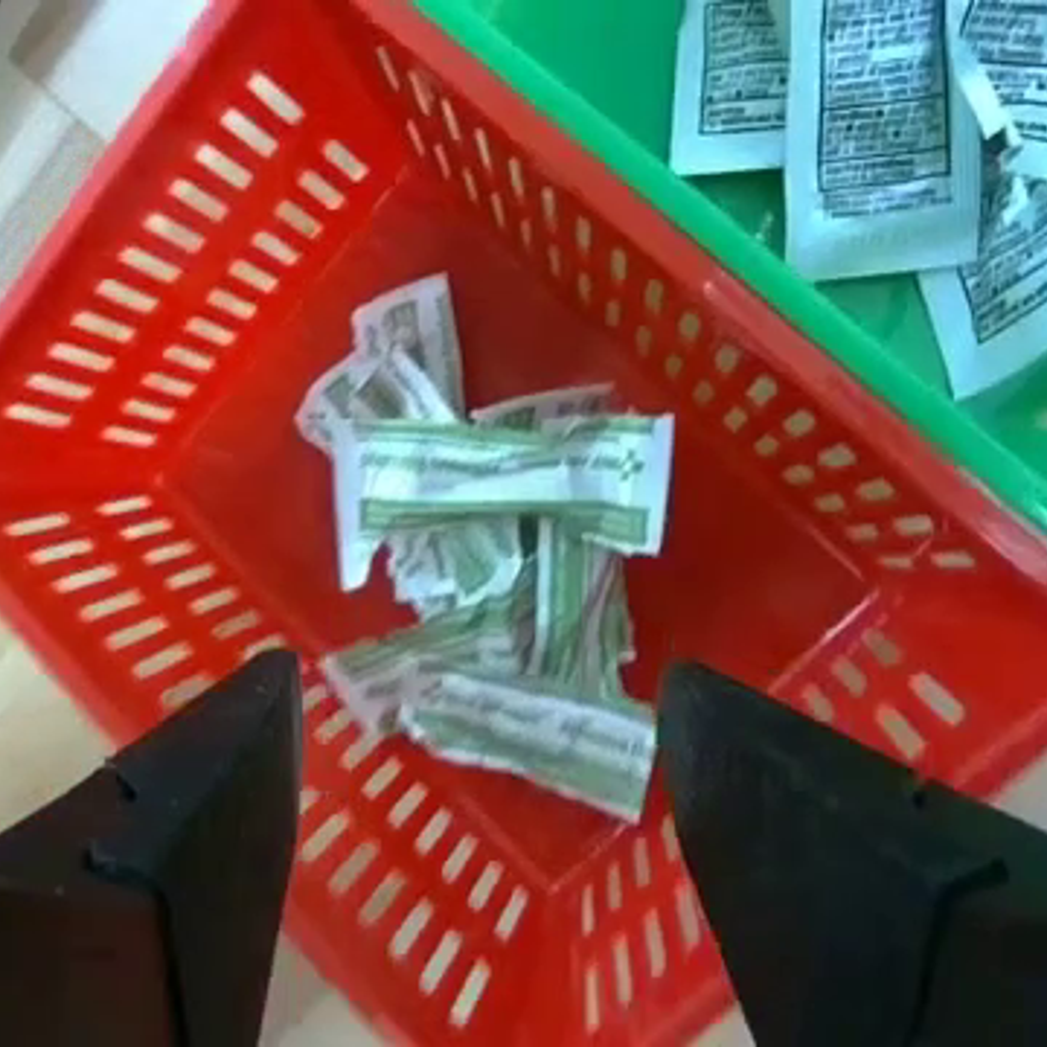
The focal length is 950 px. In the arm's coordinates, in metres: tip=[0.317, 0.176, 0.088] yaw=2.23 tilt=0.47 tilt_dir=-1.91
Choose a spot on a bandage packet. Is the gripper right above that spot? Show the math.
Bandage packet: at (1013, 303)
Spot straight below the gripper: (554, 651)
Offset right in the picture ≈ 0.075 m
Offset up in the picture ≈ 0.057 m
Picture right, in the arm's axes = (cos(yaw), sin(yaw)) = (cos(2.23), sin(2.23)) = (-0.612, 0.790)
Picture up, in the arm's axes = (-sin(yaw), cos(yaw)) = (-0.790, -0.612)
Move = offset right × picture right + offset up × picture up = 0.075 × (-0.612, 0.790) + 0.057 × (-0.790, -0.612) = (-0.091, 0.024) m
Target = tip + move = (0.317, 0.176) + (-0.091, 0.024) = (0.226, 0.200) m
Distance to move = √((-0.091)² + 0.024²) = 0.094 m
Lined up (within 0.02 m)? 0.094 ≥ 0.02, so no
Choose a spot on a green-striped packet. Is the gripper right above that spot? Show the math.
Green-striped packet: at (501, 725)
Spot straight below the gripper: (554, 651)
Offset right in the picture ≈ -0.010 m
Offset up in the picture ≈ -0.014 m
Picture right, in the arm's axes = (cos(yaw), sin(yaw)) = (cos(2.23), sin(2.23)) = (-0.612, 0.790)
Picture up, in the arm's axes = (-sin(yaw), cos(yaw)) = (-0.790, -0.612)
Move = offset right × picture right + offset up × picture up = -0.010 × (-0.612, 0.790) + (-0.014) × (-0.790, -0.612) = (0.017, 0.001) m
Target = tip + move = (0.317, 0.176) + (0.017, 0.001) = (0.334, 0.177) m
Distance to move = √(0.017² + 0.001²) = 0.017 m
Lined up (within 0.02 m)? 0.017 < 0.02, so yes
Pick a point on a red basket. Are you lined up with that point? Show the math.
Red basket: at (327, 170)
Spot straight below the gripper: (554, 651)
Offset right in the picture ≈ -0.040 m
Offset up in the picture ≈ 0.090 m
Picture right, in the arm's axes = (cos(yaw), sin(yaw)) = (cos(2.23), sin(2.23)) = (-0.612, 0.790)
Picture up, in the arm's axes = (-sin(yaw), cos(yaw)) = (-0.790, -0.612)
Move = offset right × picture right + offset up × picture up = -0.040 × (-0.612, 0.790) + 0.090 × (-0.790, -0.612) = (-0.047, -0.087) m
Target = tip + move = (0.317, 0.176) + (-0.047, -0.087) = (0.270, 0.089) m
Distance to move = √((-0.047)² + (-0.087)²) = 0.099 m
Lined up (within 0.02 m)? 0.099 ≥ 0.02, so no
